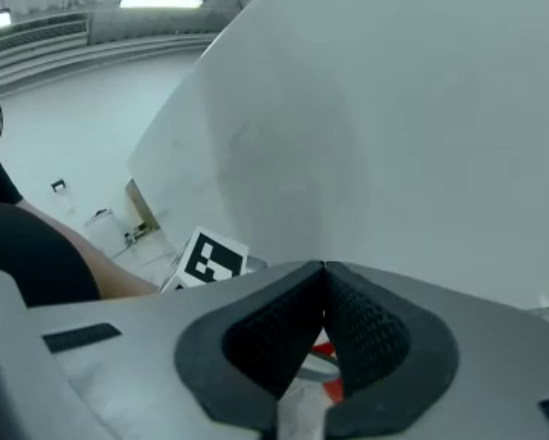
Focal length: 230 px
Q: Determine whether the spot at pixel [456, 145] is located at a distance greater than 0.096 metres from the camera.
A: yes
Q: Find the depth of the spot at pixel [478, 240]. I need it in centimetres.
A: Depth: 25.1 centimetres.
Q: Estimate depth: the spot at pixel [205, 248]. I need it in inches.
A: Looks like 9.3 inches.
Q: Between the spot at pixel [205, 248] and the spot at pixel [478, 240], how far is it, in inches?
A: Looks like 13.4 inches.
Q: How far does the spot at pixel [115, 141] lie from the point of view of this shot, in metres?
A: 3.119 metres from the camera.
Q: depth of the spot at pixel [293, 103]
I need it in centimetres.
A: I'd estimate 30.6 centimetres.
